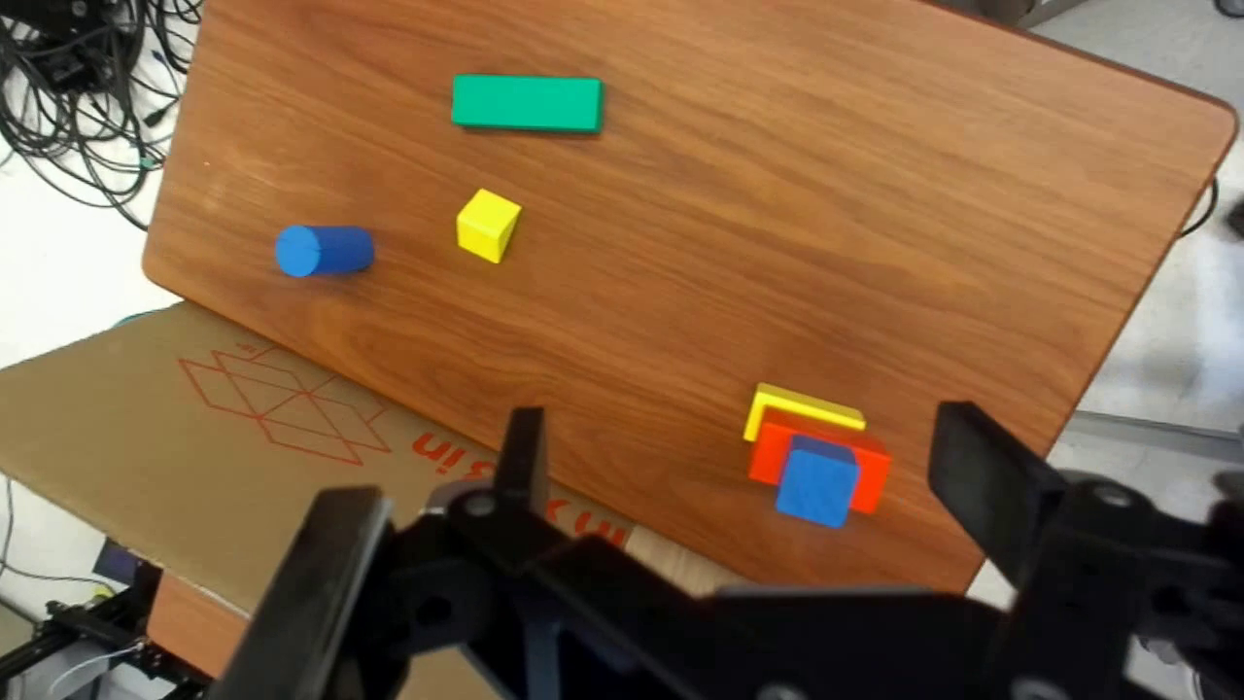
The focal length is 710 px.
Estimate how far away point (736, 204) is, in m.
0.41
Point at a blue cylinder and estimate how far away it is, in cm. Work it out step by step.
Location: (317, 249)
Endpoints: (275, 251), (373, 251)
Span in the image = 373 - 275 = 98 px
True span ≈ 5.9 cm
Depth = focal length · true span / span in the image = 710 · 5.9 / 98 = 42.7 cm
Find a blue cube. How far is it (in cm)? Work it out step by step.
Location: (822, 470)
Endpoints: (807, 519), (830, 443)
Span in the image = √((830 - 807)² + (519 - 443)²) = 79 px
True span ≈ 3.5 cm
Depth = focal length · true span / span in the image = 710 · 3.5 / 79 = 31.5 cm
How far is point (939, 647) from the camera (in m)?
0.09
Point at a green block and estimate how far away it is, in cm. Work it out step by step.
Location: (533, 103)
Endpoints: (453, 100), (602, 105)
Span in the image = √((602 - 453)² + (105 - 100)²) = 149 px
True span ≈ 9.2 cm
Depth = focal length · true span / span in the image = 710 · 9.2 / 149 = 43.8 cm
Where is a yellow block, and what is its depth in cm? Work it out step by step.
Location: (490, 212)
Endpoints: (472, 252), (498, 195)
Span in the image = √((498 - 472)² + (252 - 195)²) = 63 px
True span ≈ 3.9 cm
Depth = focal length · true span / span in the image = 710 · 3.9 / 63 = 44.0 cm
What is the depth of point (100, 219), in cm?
150.8
